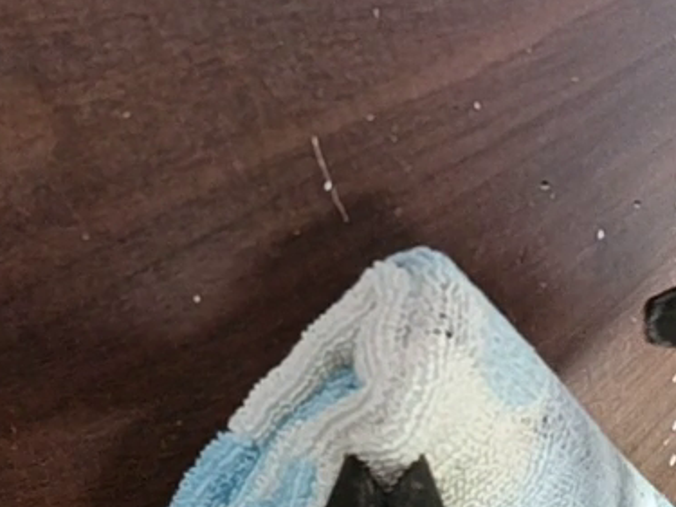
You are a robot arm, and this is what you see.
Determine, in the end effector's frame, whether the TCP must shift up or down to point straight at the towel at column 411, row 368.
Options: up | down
up
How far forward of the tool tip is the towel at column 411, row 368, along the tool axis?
0.5 centimeters
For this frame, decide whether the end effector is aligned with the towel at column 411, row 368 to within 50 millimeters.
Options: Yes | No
Yes
